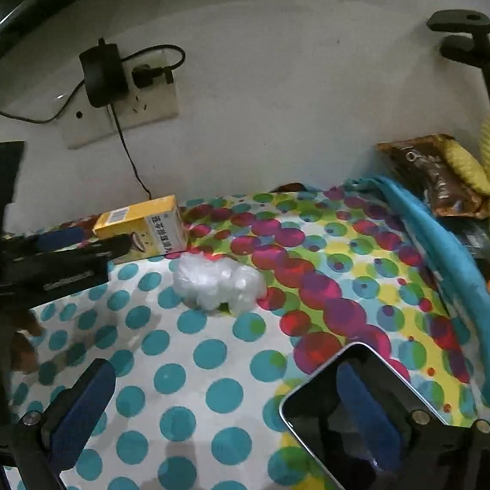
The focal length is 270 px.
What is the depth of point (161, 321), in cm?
21.3
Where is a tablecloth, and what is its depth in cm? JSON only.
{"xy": [184, 400], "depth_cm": 16.4}
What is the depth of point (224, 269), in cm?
19.4
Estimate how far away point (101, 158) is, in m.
0.309
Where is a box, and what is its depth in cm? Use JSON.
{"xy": [144, 228], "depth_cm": 24.5}
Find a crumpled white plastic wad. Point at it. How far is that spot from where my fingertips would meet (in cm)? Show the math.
Where the fingertips would meet: at (227, 357), depth ≈ 12.9 cm
Crumpled white plastic wad: at (217, 281), depth ≈ 19.2 cm
Ahead = object depth - fingertip depth = 19.2 - 12.9 = 6.3 cm
Right of the fingertips ≈ -0.7 cm
Down from the fingertips ≈ -3.9 cm
Distance = √(ahead² + right² + down²) = √(6.3² + (-0.7)² + (-3.9)²) = 7.4 cm
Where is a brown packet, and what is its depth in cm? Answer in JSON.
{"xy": [429, 173], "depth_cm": 17.9}
